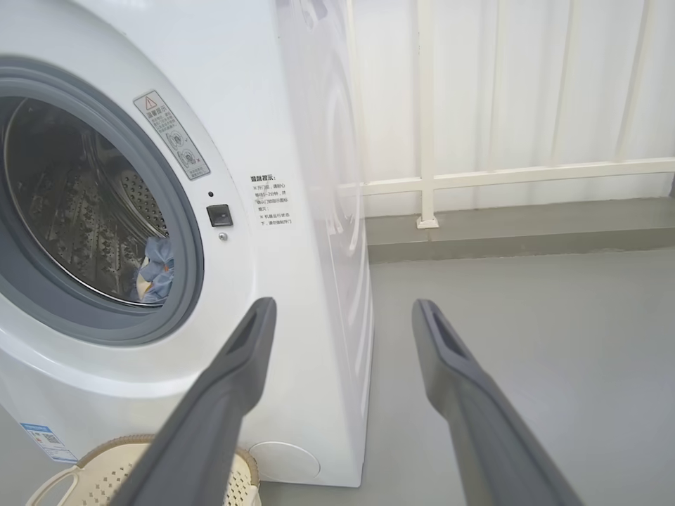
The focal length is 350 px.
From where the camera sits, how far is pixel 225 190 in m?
0.309

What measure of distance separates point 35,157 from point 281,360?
1.540 ft

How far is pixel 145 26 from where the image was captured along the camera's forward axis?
0.785ft

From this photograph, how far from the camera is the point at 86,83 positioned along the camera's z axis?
0.283m

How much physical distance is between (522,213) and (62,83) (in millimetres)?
1094

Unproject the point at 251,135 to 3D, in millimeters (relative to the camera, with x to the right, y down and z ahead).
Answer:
(-67, -91, 264)

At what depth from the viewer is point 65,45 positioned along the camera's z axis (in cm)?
26.9

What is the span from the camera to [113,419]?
1.578ft

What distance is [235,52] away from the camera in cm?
23.9

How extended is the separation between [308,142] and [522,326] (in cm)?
66.1

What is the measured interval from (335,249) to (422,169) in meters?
0.690

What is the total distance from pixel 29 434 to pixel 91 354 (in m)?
0.259

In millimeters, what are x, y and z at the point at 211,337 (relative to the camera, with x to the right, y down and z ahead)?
(-148, 100, 402)

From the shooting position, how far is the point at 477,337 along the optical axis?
28.59 inches

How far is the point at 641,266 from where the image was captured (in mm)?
831

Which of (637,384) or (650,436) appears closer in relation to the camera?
(650,436)

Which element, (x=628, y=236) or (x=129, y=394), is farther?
(x=628, y=236)

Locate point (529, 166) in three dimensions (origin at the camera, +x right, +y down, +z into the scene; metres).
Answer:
(0.533, -0.239, 0.946)

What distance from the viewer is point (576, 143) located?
0.910 m

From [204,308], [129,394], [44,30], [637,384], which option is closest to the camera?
[44,30]

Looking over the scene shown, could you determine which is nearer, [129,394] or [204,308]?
[204,308]

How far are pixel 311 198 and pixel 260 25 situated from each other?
0.129 meters

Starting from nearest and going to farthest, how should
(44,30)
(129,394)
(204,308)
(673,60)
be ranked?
(44,30)
(204,308)
(129,394)
(673,60)
